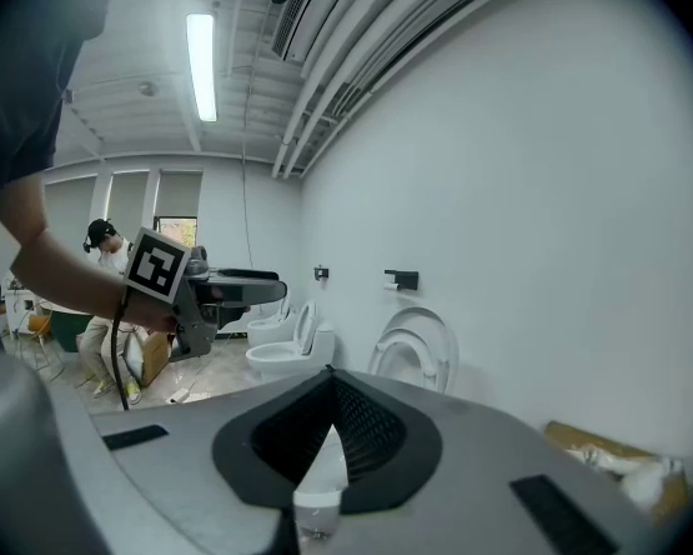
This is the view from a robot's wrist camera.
Operator: I'd like the distance from the camera to the surface at column 310, row 225. (in cm) Roughly is fine. Say it as you would aloud.
Robot: two hundred fifty-nine centimetres
Operator: which of the surface at column 425, row 146 and the surface at column 244, row 263 does the camera see from farther away
Robot: the surface at column 244, row 263
Operator: Camera-to-surface at column 372, row 235 range? (in cm) Roughly is fine. Say it as you would aloud.
Robot: one hundred thirty-six centimetres
Operator: At what distance from the camera does the surface at column 321, row 108 appear? (in cm) Roughly is fine. Say it as you would aloud.
Robot: one hundred forty-three centimetres
Operator: how far away is the surface at column 410, row 329 from the camera in this shot
(in cm) Roughly is fine. Say it as you would aloud.
Robot: seventy-seven centimetres
Operator: Camera distance of the surface at column 423, row 179? (in cm) Roughly is fine. Say it as you would aloud.
Robot: ninety-five centimetres
